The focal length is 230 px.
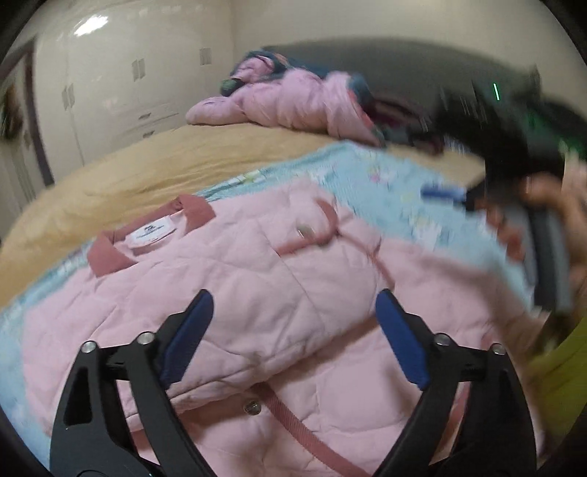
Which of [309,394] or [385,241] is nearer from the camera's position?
[309,394]

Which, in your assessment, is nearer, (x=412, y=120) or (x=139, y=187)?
(x=139, y=187)

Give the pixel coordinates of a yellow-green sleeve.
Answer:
(561, 382)

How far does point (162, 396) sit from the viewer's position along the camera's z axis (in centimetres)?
4.3

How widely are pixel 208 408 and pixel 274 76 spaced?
4.750 ft

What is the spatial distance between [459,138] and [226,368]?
27.8 cm

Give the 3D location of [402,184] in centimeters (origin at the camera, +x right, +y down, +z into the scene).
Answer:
(25.9, -11.6, 48.4)

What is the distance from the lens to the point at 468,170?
59.7cm

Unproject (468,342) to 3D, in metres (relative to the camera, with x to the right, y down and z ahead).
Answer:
(0.173, 0.107, 0.153)

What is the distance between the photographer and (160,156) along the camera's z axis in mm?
782

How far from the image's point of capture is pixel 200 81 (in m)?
2.003

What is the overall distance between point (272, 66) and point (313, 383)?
4.942 ft

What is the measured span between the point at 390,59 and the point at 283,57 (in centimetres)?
72.0

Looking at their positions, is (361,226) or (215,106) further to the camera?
(215,106)

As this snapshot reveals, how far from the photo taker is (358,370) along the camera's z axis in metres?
0.159

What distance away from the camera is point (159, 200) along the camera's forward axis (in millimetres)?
452

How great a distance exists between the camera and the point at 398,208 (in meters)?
0.402

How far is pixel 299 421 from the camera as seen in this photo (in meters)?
0.128
